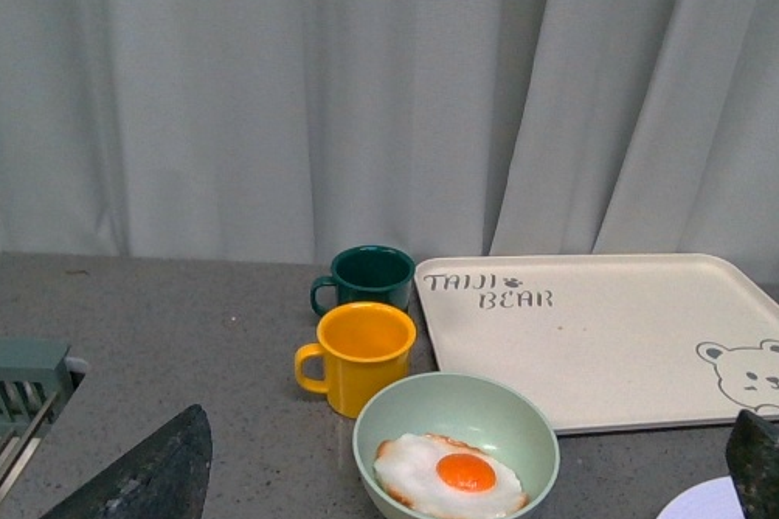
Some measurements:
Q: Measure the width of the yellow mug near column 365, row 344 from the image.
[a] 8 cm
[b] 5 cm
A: [a]
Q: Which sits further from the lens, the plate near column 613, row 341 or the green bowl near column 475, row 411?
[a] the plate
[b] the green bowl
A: [a]
